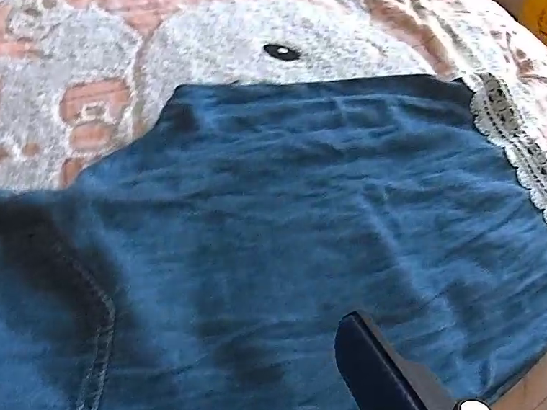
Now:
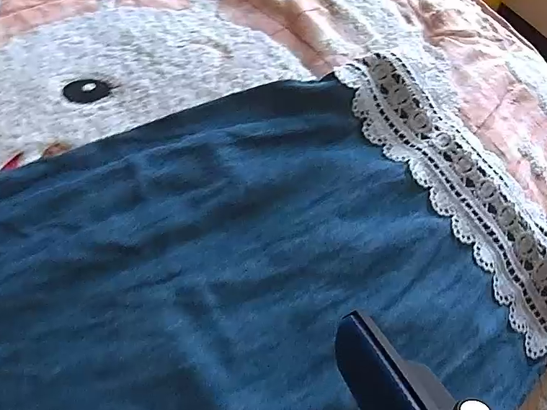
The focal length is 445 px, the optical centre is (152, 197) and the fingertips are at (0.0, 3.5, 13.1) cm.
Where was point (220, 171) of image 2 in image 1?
[391, 119]
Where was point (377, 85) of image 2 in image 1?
[487, 94]
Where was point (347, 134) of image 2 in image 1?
[465, 122]
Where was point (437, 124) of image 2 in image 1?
[524, 129]
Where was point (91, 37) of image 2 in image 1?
[279, 16]
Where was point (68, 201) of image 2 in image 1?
[287, 115]
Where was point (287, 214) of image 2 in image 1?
[430, 158]
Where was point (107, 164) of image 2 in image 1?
[315, 98]
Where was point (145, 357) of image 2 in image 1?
[347, 221]
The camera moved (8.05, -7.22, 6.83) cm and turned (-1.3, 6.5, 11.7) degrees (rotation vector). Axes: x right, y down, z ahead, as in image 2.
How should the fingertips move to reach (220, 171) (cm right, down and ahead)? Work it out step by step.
In image 1: (391, 119)
Lens distortion: too large to triangulate
Depth ≈ 20.4 cm
Right of the camera = (x - centre x) · depth / focal length = (220 - 152) · 20.4 / 445 = 3.1 cm
Down from the camera = (y - centre y) · depth / focal length = (171 - 197) · 20.4 / 445 = -1.2 cm
From the fingertips = (right, down, depth) - fingertips = (3.1, -1.2, 20.4) - (0.0, 3.5, 13.1) = (3.1, -4.7, 7.3) cm
Would the fingertips close on that exact spot? no
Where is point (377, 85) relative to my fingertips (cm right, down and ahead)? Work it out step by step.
In image 1: (487, 94)
Lens distortion: too large to triangulate
Depth ≈ 23.2 cm
Right of the camera ≈ 13.2 cm
Down from the camera ≈ -6.6 cm
From the fingertips = (right, down, depth) - fingertips = (13.2, -6.6, 23.2) - (0.0, 3.5, 13.1) = (13.2, -10.1, 10.1) cm
Would the fingertips close on that exact spot? no
